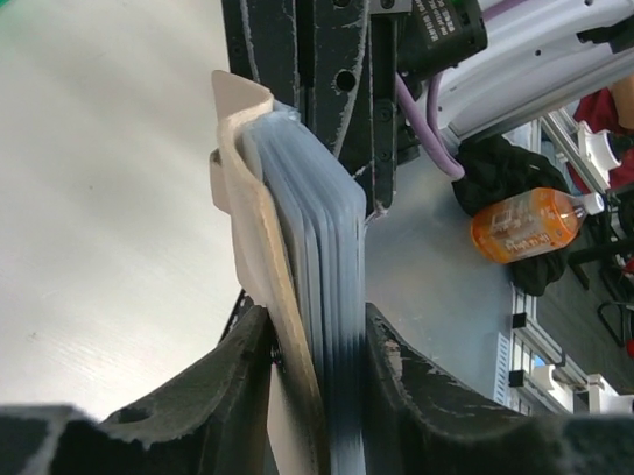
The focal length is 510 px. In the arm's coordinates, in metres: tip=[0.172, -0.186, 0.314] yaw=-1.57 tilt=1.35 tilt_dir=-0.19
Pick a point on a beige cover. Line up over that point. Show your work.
Beige cover: pixel (259, 217)
Where the gripper would land: (39, 401)
Offset right in the picture ≈ -0.043 m (measured parallel to the ground, though from here the point appears right of the landing spot)
Offset up in the picture ≈ 0.005 m
Picture right, in the arm's axes = (cos(yaw), sin(yaw)) = (cos(-1.57), sin(-1.57)) = (0.001, -1.000)
Picture up, in the arm's axes = (-sin(yaw), cos(yaw)) = (1.000, 0.001)
Move = offset right · picture right + offset up · picture up = -0.043 · (0.001, -1.000) + 0.005 · (1.000, 0.001) = (0.005, 0.043) m
Target = tip + move = (0.172, -0.186) + (0.005, 0.043) = (0.177, -0.143) m
Length of the move = √(0.005² + 0.043²) = 0.043 m
Lined up before the move (within 0.02 m)? 0.043 ≥ 0.02, so no
